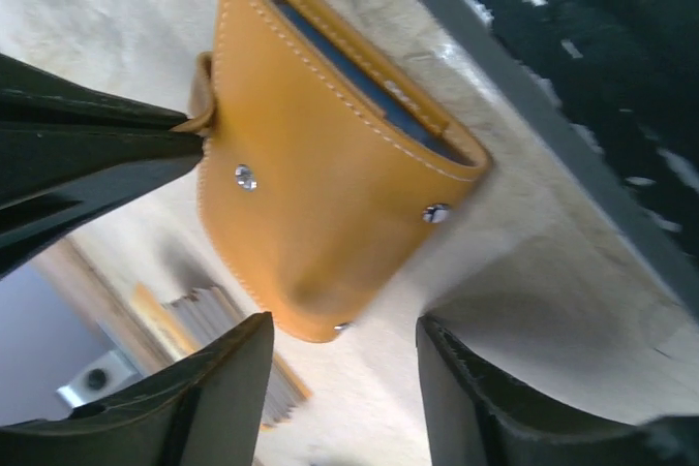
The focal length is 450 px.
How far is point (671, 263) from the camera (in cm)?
8.9
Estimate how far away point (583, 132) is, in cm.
8.4
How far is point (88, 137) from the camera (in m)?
0.106
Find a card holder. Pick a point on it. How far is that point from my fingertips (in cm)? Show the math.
Where the fingertips would meet: at (344, 324), depth: about 14.8 cm
Card holder: at (341, 165), depth: about 11.0 cm
Ahead = object depth - fingertip depth = 11.0 - 14.8 = -3.8 cm
Right of the fingertips: about 0.1 cm
Down from the fingertips: about -4.6 cm
Distance = sqrt(ahead^2 + right^2 + down^2) = sqrt((-3.8)^2 + 0.1^2 + (-4.6)^2) = 6.0 cm
